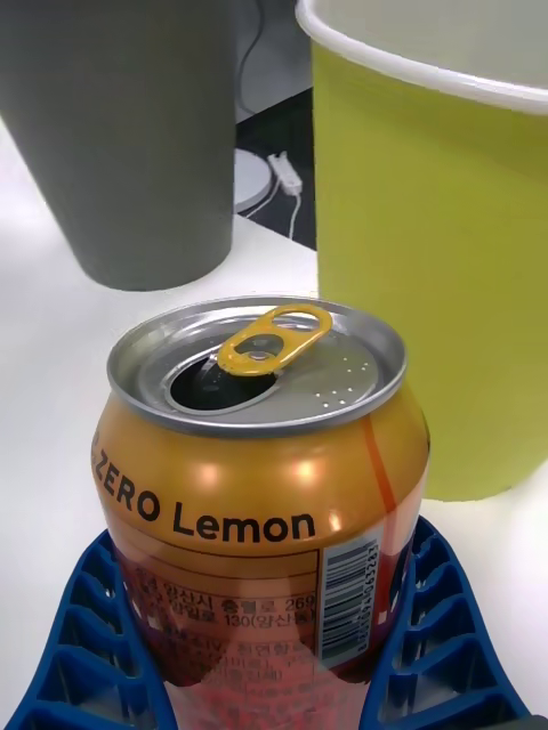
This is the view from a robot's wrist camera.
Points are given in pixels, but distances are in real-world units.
The spot at (530, 37) lies at a distance from the spot at (427, 179) of about 18.5 cm.
From the lens, the spot at (448, 35) is about 23.4 cm away.
The image puts the spot at (436, 351) at a depth of 18.2 cm.
